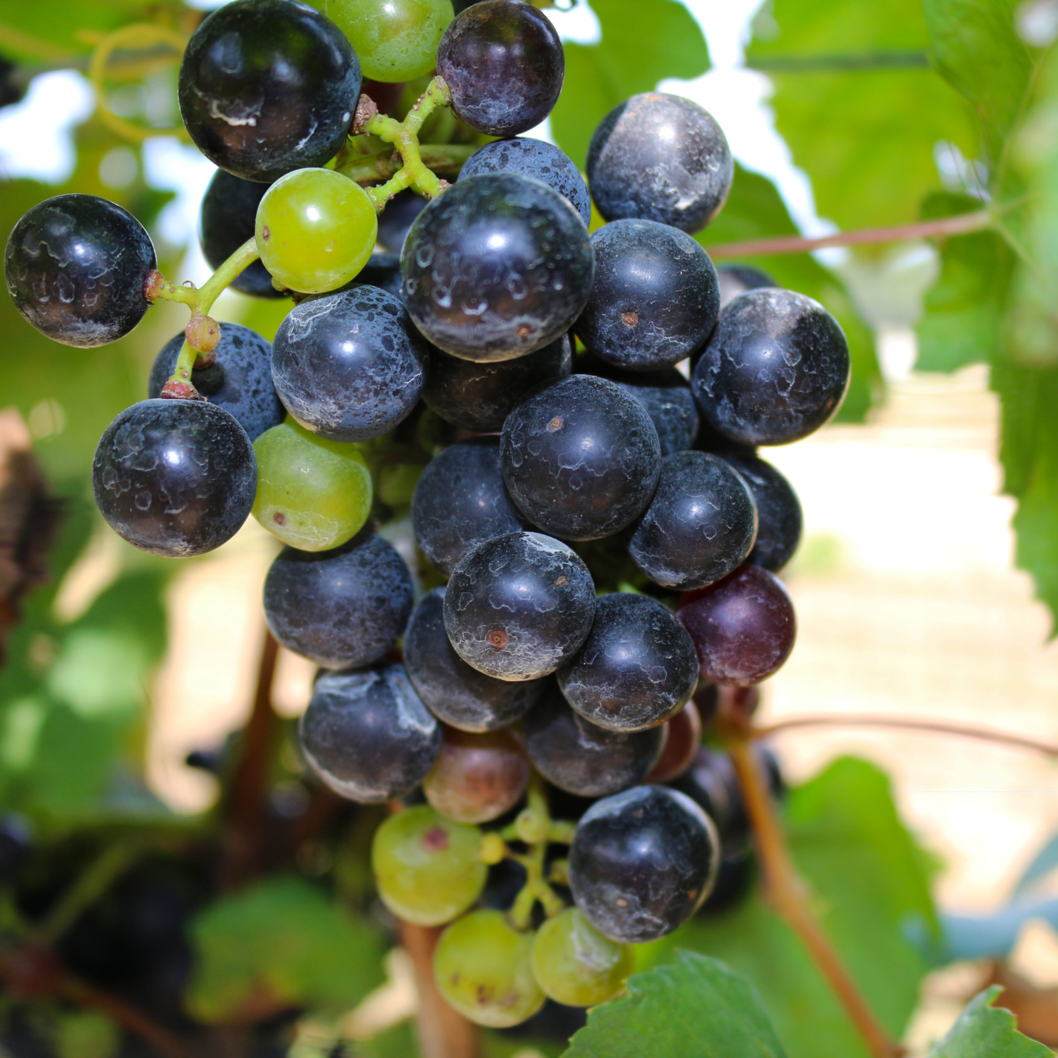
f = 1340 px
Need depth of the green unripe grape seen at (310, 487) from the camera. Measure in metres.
0.133m

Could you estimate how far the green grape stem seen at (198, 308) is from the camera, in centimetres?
12.5cm

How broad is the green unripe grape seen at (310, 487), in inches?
0.5in

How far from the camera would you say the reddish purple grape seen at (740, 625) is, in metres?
0.139m

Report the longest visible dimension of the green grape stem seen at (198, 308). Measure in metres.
0.017m

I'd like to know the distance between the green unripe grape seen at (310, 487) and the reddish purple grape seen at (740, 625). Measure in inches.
1.8in

